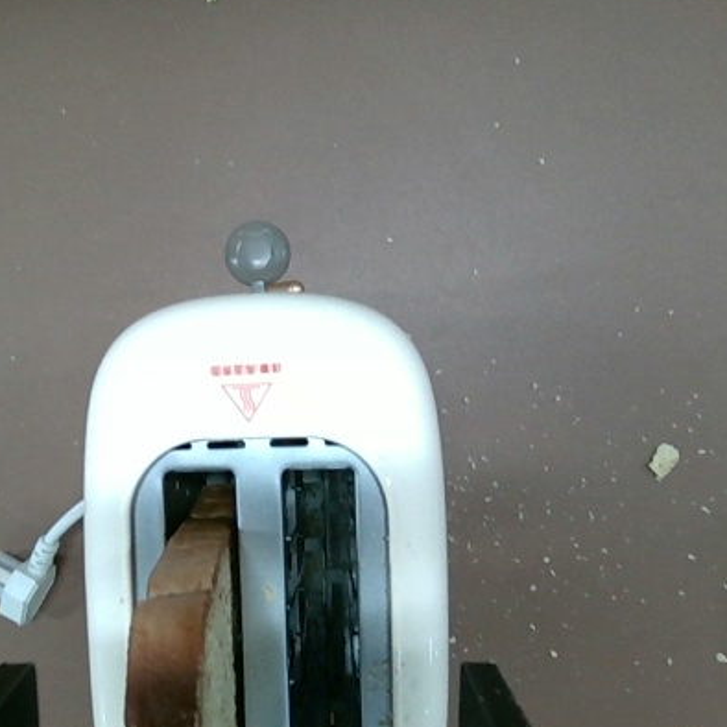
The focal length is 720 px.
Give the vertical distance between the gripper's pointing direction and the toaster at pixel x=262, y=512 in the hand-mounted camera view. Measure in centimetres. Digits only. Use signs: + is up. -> 1.8
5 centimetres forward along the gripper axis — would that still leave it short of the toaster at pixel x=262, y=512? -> yes
